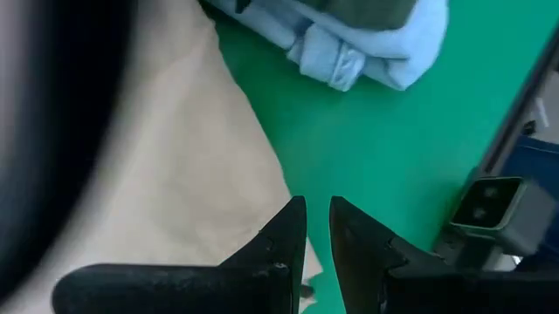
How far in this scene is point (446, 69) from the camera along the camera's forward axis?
25.2 centimetres

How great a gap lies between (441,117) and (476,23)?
0.108 m

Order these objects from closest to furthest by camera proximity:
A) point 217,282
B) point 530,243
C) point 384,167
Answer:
point 217,282
point 530,243
point 384,167

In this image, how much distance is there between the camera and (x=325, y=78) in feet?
0.715

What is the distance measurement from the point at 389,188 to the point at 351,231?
6.35 inches

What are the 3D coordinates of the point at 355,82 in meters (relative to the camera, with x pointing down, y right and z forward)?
(-0.065, 0.062, 0.237)

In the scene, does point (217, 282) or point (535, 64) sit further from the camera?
point (535, 64)

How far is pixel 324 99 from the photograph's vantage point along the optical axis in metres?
0.230

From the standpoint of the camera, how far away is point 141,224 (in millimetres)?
188

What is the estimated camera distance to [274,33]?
22.0 centimetres

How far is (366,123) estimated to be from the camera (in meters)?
0.231

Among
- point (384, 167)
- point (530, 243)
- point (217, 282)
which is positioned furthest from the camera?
point (384, 167)

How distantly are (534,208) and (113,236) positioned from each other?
0.886ft

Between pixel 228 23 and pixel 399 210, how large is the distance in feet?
0.672

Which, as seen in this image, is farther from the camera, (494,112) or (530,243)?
(494,112)

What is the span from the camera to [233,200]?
0.203 meters

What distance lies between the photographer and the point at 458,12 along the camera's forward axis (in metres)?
0.266

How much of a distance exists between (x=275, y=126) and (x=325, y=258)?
10.6 cm

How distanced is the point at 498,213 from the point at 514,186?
0.071 ft

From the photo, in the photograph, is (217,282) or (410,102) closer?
(217,282)

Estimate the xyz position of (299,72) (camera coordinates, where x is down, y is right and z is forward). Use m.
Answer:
(-0.071, 0.014, 0.232)

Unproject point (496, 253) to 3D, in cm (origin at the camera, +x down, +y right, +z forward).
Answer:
(6.0, 13.7, 17.8)

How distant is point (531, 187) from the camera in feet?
0.580
